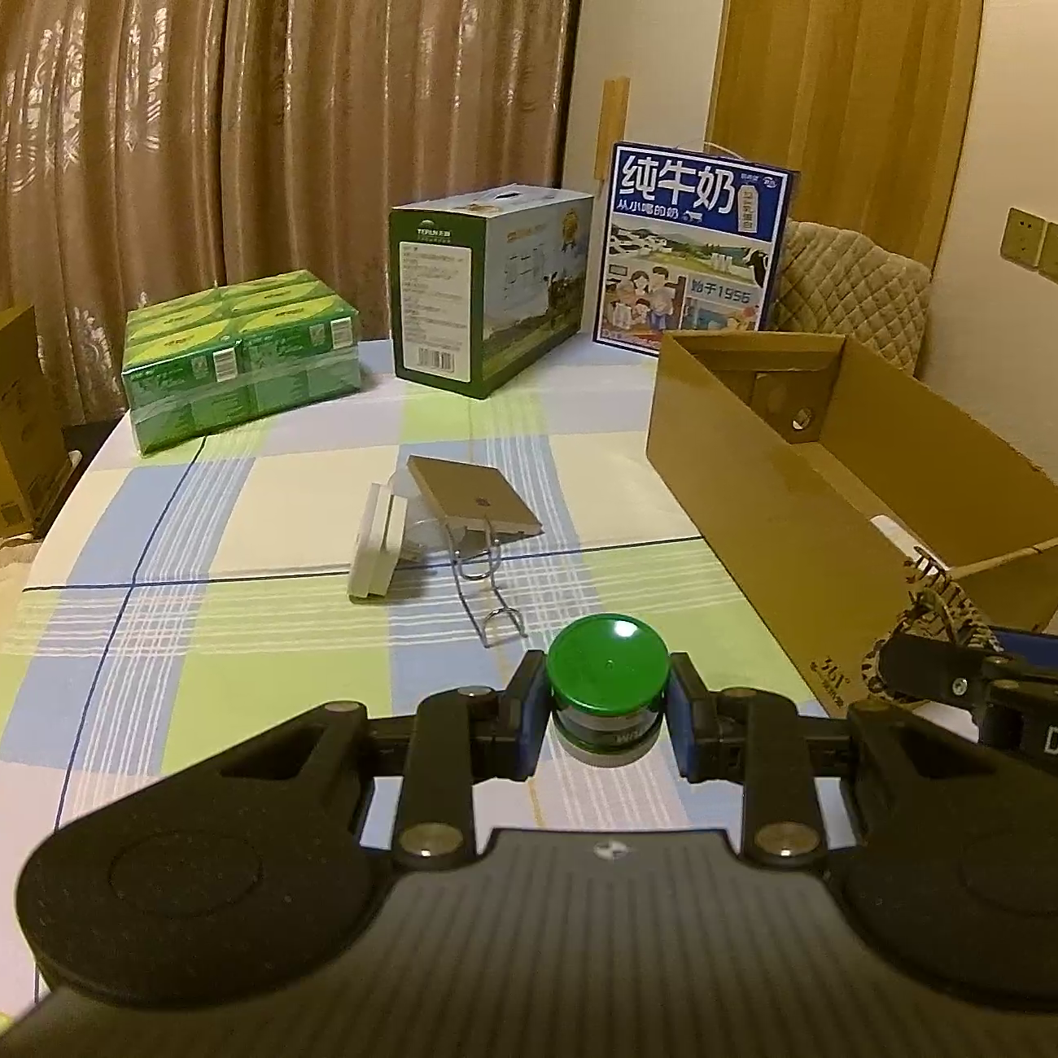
<question>Would rotating the camera to the right push the tan box located at (786, 501) further from the centre of view?</question>
<answer>no</answer>
<question>If you ran np.flipud on the photo, which side would the tan box located at (786, 501) appear on, right or left?</question>
<answer>right</answer>
